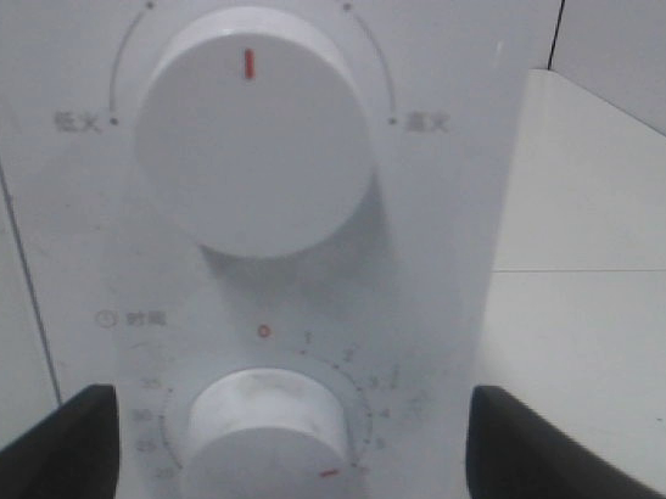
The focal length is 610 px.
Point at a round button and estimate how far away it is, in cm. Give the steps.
Position in the image: (263, 477)
Edges: (185, 446), (347, 465)
Size in the image = √((347 − 185)² + (465 − 446)²) = 163 px
True size ≈ 3.4 cm
Distance from the camera = focal length × true size / size in the image = 610 × 3.4 / 163 = 12.7 cm
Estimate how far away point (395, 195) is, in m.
0.114
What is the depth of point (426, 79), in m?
0.104
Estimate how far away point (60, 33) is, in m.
0.099
